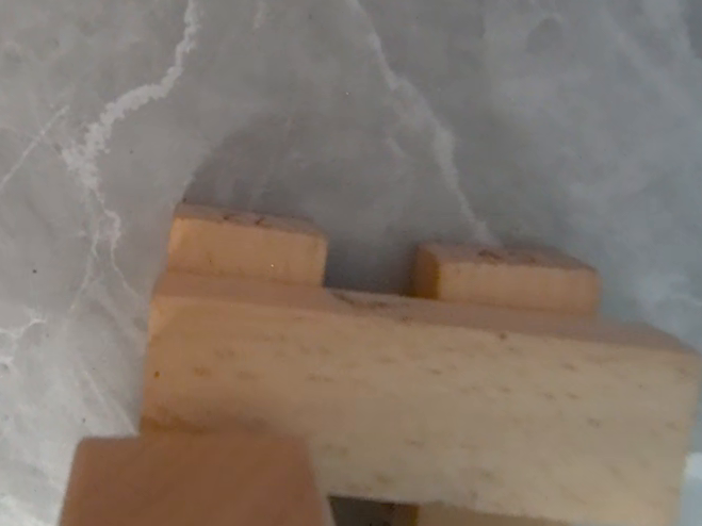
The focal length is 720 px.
### The low tower seen at column 414, row 398 further away than pixel column 656, row 30? Reply YES or NO.
NO

### Ranking pixel column 36, row 17 and pixel column 267, row 449 by distance from the camera, which comes out farther?
Pixel column 36, row 17

### Tell me how far into the scene pixel column 305, row 289 sits, measured from the camera.
Roughly 0.110 m

### Is pixel column 631, row 9 at less than 0.06 m from the camera? Reply YES or NO.
NO

### The low tower seen at column 414, row 398 is how far from pixel column 631, row 9?
Roughly 0.071 m

